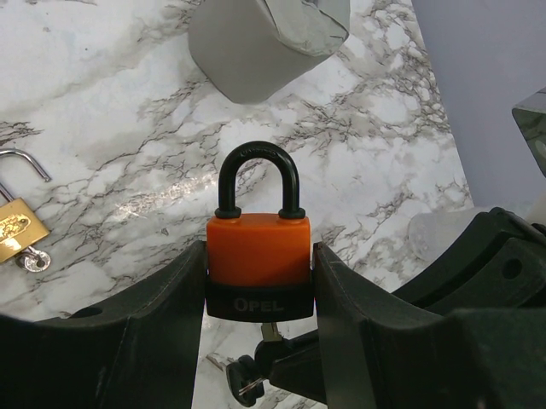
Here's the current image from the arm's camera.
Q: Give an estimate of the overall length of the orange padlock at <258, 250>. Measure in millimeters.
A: 72
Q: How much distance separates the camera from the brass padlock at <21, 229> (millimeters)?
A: 222
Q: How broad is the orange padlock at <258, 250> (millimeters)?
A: 41
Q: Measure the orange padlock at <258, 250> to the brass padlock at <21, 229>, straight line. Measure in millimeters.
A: 187
